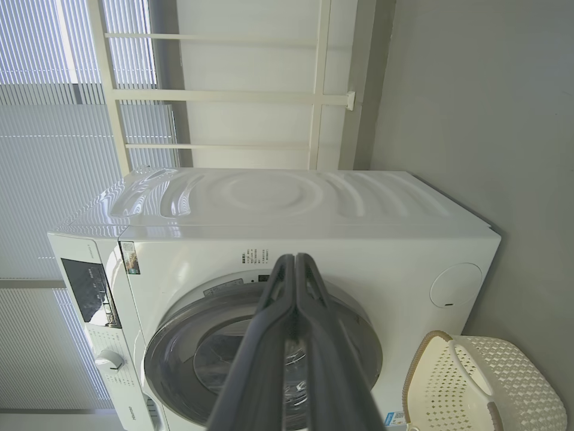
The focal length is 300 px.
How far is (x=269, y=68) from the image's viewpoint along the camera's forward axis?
1.11 metres

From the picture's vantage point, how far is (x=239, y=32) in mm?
1061

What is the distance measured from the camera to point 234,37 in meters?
1.03

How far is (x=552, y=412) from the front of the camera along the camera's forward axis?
0.38 m

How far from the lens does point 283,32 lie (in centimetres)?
107.4

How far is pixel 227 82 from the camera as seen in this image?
1117 millimetres

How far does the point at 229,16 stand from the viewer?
1.04m

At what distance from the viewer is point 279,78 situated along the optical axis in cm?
113.2

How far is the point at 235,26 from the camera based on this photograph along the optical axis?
1.05 m
